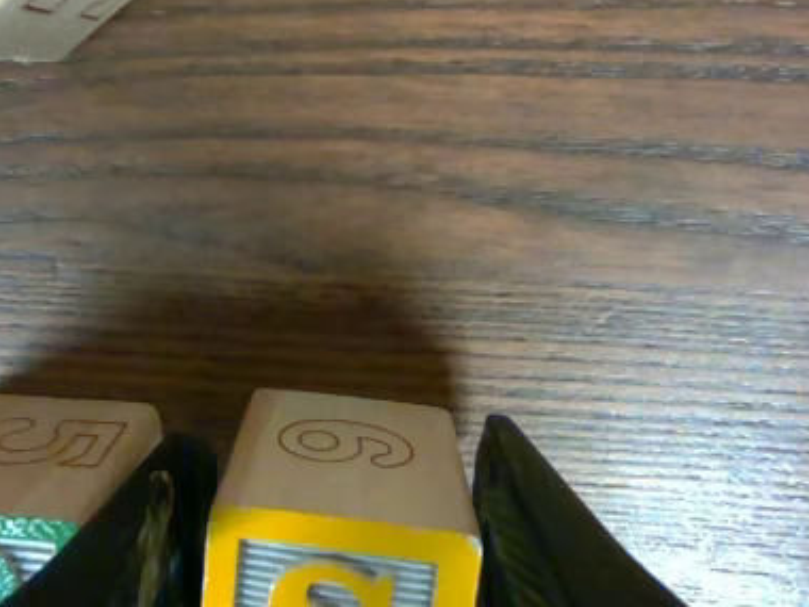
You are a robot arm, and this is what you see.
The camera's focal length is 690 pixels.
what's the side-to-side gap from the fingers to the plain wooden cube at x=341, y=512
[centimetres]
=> right 0.3 centimetres
